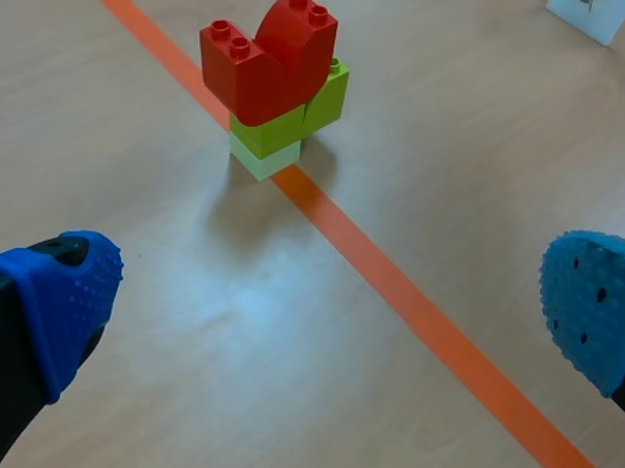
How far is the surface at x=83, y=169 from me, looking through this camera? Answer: around 31.6 cm
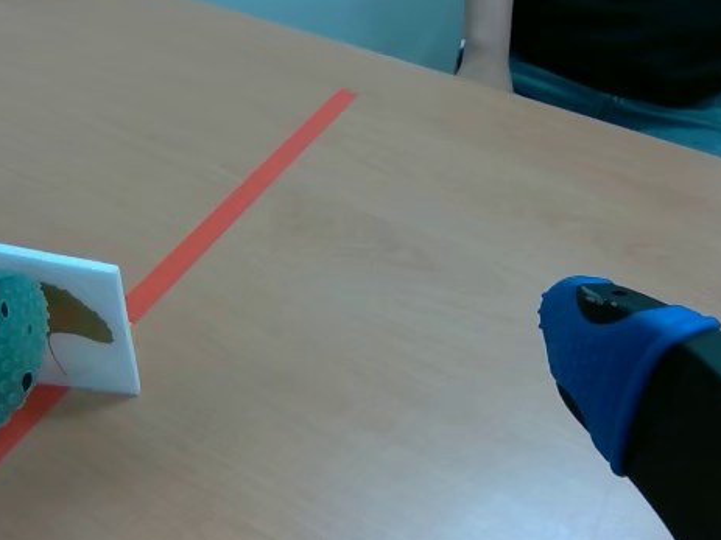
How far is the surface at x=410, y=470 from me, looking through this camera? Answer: around 33.0 cm
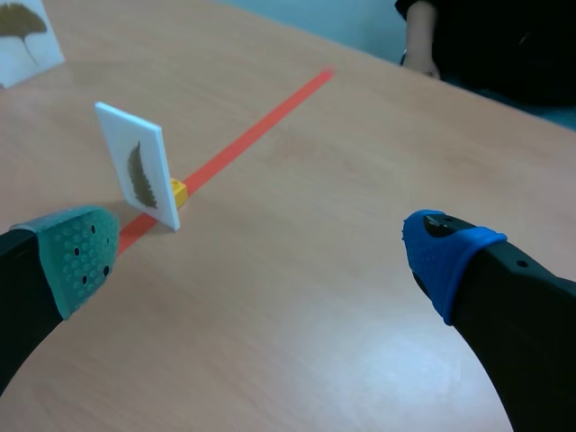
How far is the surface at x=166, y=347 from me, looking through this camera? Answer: around 26.4 cm
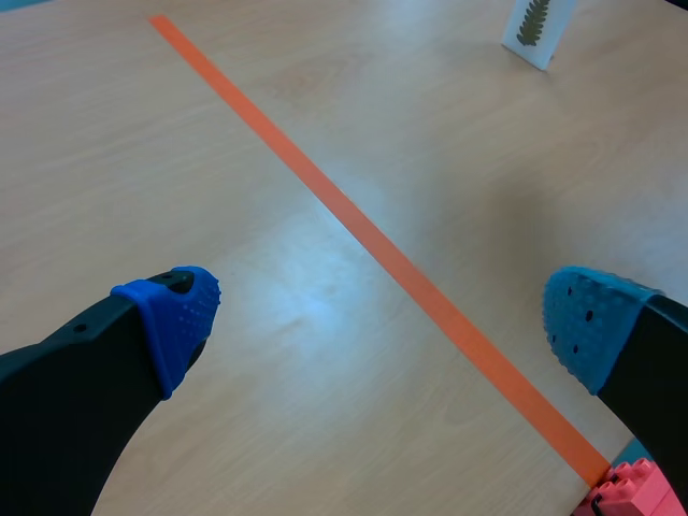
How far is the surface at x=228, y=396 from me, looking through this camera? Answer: around 24.9 cm
